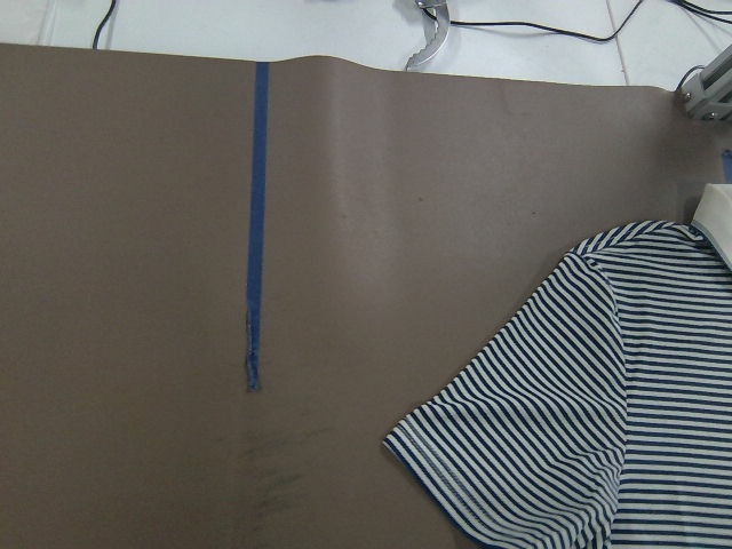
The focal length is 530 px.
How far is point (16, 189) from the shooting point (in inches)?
14.09

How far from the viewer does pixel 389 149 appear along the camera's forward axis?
1.355 ft

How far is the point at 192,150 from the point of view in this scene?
1.270 feet

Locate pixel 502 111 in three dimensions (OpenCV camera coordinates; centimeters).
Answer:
(11.3, -13.8, 44.2)

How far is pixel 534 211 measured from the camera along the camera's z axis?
41.6 cm

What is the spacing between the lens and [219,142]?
0.39 m

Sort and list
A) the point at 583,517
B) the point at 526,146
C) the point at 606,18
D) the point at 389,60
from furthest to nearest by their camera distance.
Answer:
the point at 606,18 → the point at 389,60 → the point at 526,146 → the point at 583,517

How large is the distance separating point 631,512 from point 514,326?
0.467ft

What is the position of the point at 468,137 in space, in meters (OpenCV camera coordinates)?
(0.082, -0.113, 0.428)

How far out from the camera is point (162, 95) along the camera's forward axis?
0.40 metres

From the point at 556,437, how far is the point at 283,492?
0.18 m

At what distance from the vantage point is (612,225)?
42.4cm

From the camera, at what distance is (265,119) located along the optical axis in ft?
1.33

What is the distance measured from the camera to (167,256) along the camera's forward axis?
0.36m

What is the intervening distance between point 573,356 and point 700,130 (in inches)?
9.96

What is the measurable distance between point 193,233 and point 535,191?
26.2cm

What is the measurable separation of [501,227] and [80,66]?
33.8cm

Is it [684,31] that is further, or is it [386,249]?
[684,31]

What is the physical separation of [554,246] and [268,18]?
38.2cm

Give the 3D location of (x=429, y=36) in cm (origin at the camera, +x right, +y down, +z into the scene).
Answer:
(6.9, -26.7, 58.9)

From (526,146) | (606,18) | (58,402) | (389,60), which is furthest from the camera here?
(606,18)

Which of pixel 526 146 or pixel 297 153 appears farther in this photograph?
pixel 526 146

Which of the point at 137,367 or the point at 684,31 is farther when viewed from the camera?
the point at 684,31
